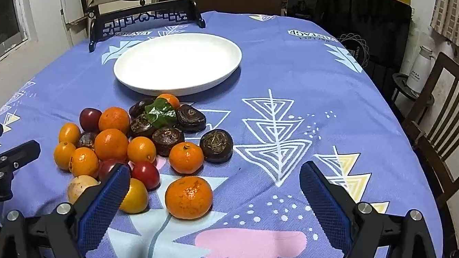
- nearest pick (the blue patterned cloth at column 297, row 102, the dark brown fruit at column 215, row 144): the dark brown fruit
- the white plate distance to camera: 44.5 centimetres
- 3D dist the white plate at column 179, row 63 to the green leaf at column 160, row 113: 19.8 centimetres
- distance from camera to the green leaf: 27.5 centimetres
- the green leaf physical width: 3.7 centimetres
